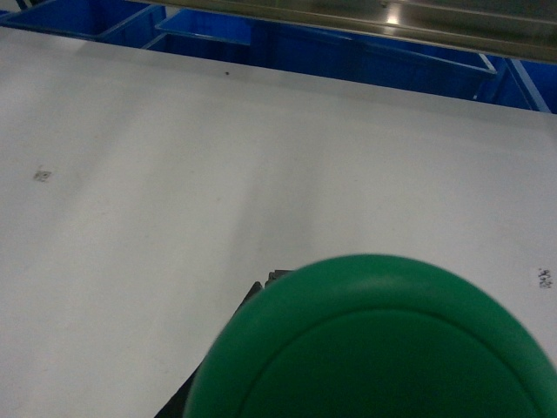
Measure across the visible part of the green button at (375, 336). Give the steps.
Real span ≈ 6.0 cm
Edge pixels: (218, 336), (531, 336)
Span in the image = 531 − 218 = 313 px
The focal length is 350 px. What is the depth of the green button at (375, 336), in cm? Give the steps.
Depth = focal length × real span / span in the image = 350 × 6.0 / 313 = 6.7 cm
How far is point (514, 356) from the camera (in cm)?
6.1
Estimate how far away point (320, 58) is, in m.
0.667
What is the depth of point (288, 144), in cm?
36.4
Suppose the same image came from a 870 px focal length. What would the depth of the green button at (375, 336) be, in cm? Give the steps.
Depth = focal length × real span / span in the image = 870 × 6.0 / 313 = 16.7 cm
